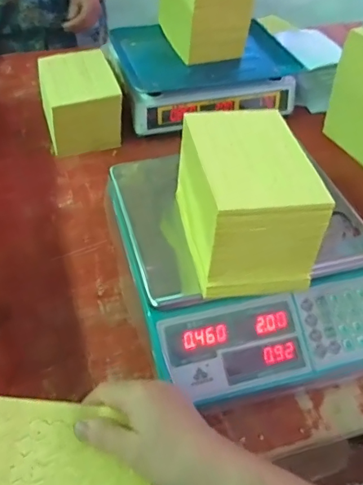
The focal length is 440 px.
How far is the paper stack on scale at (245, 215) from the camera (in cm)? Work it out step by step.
Opposite edges: (255, 110), (255, 295)
Actual size ≈ 21.3 cm
Size in pixels = 295 - 110 = 185 px
Distance from the camera = focal length · actual size / size in pixels = 440 · 21.3 / 185 = 50.7 cm
